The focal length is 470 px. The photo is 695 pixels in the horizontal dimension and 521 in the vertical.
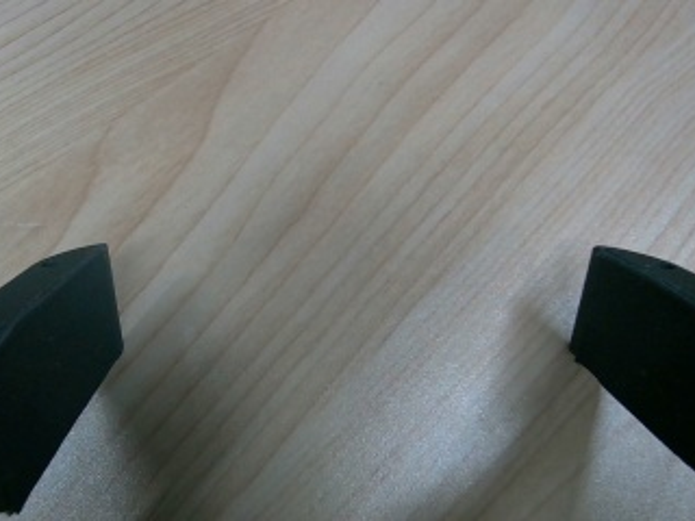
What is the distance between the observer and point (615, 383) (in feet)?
0.29

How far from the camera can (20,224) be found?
12.0 centimetres

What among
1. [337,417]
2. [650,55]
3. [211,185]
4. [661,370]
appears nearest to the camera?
[661,370]

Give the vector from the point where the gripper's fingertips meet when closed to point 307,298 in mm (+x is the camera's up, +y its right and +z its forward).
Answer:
(-7, -10, 4)

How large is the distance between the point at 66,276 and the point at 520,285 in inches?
3.99

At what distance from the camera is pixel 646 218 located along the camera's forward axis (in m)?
0.13

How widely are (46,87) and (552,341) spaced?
0.535 ft

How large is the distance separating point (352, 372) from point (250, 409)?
0.081 feet

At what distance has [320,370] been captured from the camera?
0.357 ft

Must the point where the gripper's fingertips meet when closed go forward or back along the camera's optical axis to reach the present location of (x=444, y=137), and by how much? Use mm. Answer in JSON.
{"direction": "forward", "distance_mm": 29}

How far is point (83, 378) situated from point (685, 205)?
153 millimetres

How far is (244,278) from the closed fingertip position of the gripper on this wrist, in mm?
27

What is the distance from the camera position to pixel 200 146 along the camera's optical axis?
0.13 meters

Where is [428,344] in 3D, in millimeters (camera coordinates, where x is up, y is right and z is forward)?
(-20, 19, 114)

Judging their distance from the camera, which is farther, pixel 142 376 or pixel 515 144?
pixel 515 144

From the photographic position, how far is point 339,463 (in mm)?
101

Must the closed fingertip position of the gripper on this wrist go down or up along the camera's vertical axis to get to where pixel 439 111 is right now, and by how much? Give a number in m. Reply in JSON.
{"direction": "up", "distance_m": 0.047}

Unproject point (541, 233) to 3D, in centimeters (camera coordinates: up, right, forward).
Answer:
(0.7, 5.1, 12.9)

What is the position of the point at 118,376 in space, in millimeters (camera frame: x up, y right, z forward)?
(-27, -53, 105)

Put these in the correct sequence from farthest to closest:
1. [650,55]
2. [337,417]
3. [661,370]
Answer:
[650,55] > [337,417] > [661,370]

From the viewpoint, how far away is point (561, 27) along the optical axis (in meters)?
0.17

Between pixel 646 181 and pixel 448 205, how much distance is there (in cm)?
5.7

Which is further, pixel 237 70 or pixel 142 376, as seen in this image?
pixel 237 70

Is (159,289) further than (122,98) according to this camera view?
No

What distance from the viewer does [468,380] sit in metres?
0.11

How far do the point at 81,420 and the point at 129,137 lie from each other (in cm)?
8.1

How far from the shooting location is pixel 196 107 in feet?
0.46
